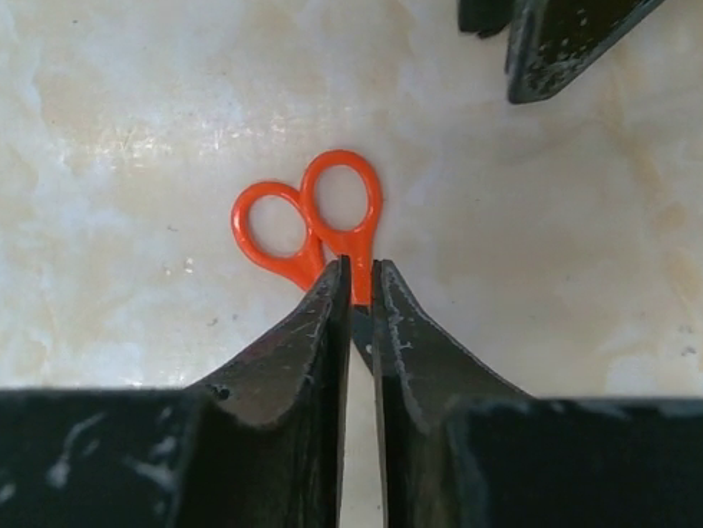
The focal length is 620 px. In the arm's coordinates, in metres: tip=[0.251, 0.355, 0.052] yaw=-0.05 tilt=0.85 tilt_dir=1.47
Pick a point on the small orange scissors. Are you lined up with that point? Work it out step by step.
Small orange scissors: pixel (299, 269)
Where the gripper would land, going straight down: (356, 253)
Error right in the image ~ -0.018 m
Error up in the image ~ -0.005 m
Image right, in the arm's axes = (cos(yaw), sin(yaw)) = (cos(-0.05), sin(-0.05)) = (0.999, -0.050)
Image up, in the arm's axes = (-sin(yaw), cos(yaw)) = (0.050, 0.999)
Move = error right * image right + error up * image up = -0.018 * (0.999, -0.050) + (-0.005) * (0.050, 0.999) = (-0.018, -0.004) m
Goal = tip + move = (0.251, 0.355) + (-0.018, -0.004) = (0.233, 0.351) m
Distance to move = sqrt((-0.018)**2 + (-0.004)**2) = 0.018 m
Lined up (within 0.02 m)? 0.018 < 0.02, so yes
